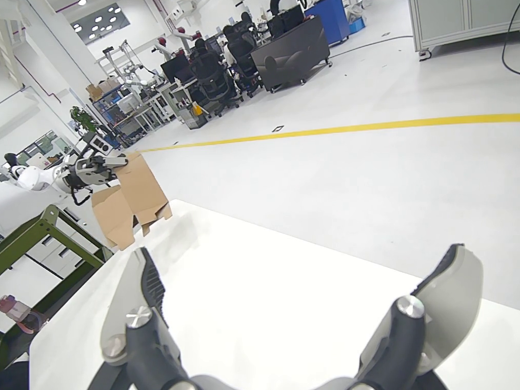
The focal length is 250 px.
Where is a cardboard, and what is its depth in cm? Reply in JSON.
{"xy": [139, 197], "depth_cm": 57.7}
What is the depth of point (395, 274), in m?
0.321
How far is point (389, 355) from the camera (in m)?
0.064
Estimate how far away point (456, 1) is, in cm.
193.1
